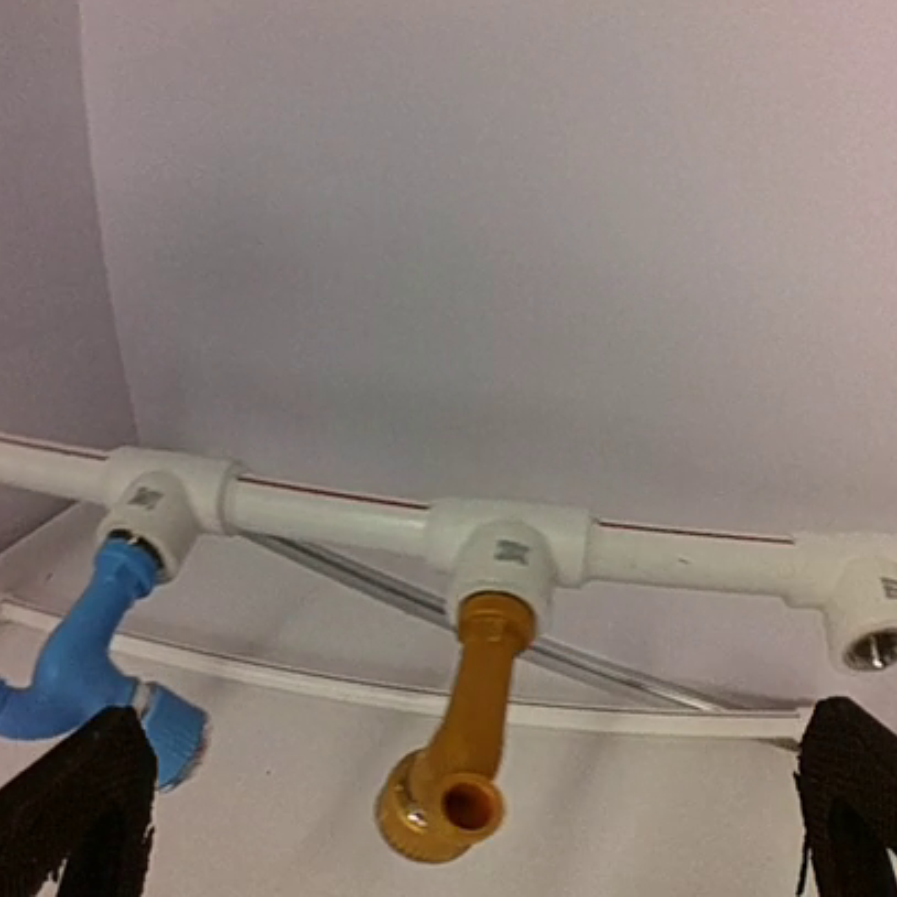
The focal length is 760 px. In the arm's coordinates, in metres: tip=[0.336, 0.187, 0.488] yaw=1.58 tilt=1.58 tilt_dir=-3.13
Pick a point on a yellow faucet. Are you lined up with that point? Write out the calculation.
Yellow faucet: pixel (441, 803)
Going straight down, the gripper lands: below the picture
Error right in the picture ≈ -0.009 m
Error up in the picture ≈ 0.052 m
Picture right, in the arm's axes = (cos(yaw), sin(yaw)) = (cos(1.58), sin(1.58)) = (-0.009, 1.000)
Picture up, in the arm's axes = (-sin(yaw), cos(yaw)) = (-1.000, -0.009)
Move = error right × picture right + error up × picture up = -0.009 × (-0.009, 1.000) + 0.052 × (-1.000, -0.009) = (-0.052, -0.009) m
New position = tip + move = (0.336, 0.187) + (-0.052, -0.009) = (0.284, 0.178) m
Distance to move = √((-0.052)² + (-0.009)²) = 0.053 m
Lined up (within 0.02 m)? 0.053 ≥ 0.02, so no
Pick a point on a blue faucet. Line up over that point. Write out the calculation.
Blue faucet: pixel (76, 686)
Going straight down, the gripper lands: below the picture
Error right in the picture ≈ -0.132 m
Error up in the picture ≈ 0.085 m
Picture right, in the arm's axes = (cos(yaw), sin(yaw)) = (cos(1.58), sin(1.58)) = (-0.009, 1.000)
Picture up, in the arm's axes = (-sin(yaw), cos(yaw)) = (-1.000, -0.009)
Move = error right × picture right + error up × picture up = -0.132 × (-0.009, 1.000) + 0.085 × (-1.000, -0.009) = (-0.084, -0.133) m
New position = tip + move = (0.336, 0.187) + (-0.084, -0.133) = (0.252, 0.054) m
Distance to move = √((-0.084)² + (-0.133)²) = 0.157 m
Lined up before the move (within 0.02 m)? 0.157 ≥ 0.02, so no
